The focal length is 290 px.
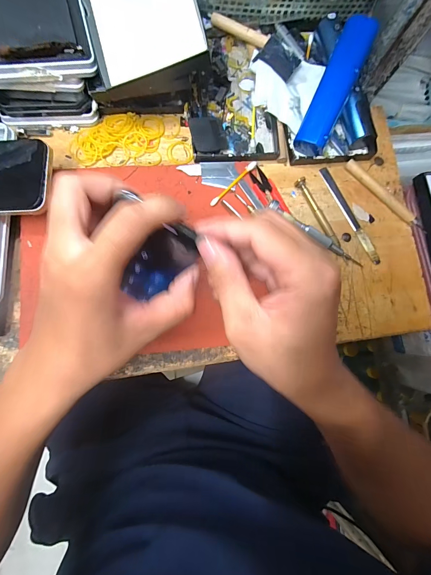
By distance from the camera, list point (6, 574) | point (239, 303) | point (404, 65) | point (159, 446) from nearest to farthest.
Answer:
point (239, 303) < point (159, 446) < point (404, 65) < point (6, 574)

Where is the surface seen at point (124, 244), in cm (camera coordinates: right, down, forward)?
(-5.1, -2.4, 16.0)

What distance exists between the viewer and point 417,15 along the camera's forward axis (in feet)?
0.88

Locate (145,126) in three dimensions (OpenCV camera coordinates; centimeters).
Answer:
(-7.9, -18.3, 32.7)

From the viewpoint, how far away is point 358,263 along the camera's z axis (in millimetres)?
331

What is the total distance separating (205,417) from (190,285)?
328mm

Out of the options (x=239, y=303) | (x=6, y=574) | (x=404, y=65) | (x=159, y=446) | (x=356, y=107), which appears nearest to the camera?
(x=239, y=303)

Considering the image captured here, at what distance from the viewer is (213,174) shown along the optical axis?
1.063 feet

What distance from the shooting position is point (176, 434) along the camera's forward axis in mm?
422

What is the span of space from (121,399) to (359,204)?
1.355 ft

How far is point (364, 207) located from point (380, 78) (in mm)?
149

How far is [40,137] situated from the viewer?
0.32m

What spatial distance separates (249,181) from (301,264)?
0.651 feet

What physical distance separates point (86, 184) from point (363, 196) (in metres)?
0.31

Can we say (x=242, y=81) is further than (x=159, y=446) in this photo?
No

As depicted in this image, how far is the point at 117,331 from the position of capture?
0.604 ft

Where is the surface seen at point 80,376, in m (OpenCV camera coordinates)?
(-0.088, 0.058, 0.188)

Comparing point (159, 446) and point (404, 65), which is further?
point (404, 65)

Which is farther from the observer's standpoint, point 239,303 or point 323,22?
point 323,22

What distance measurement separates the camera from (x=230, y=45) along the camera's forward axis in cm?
34.4

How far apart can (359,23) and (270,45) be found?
3.57 inches

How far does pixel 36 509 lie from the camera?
0.41 metres

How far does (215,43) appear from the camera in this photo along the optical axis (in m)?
0.34
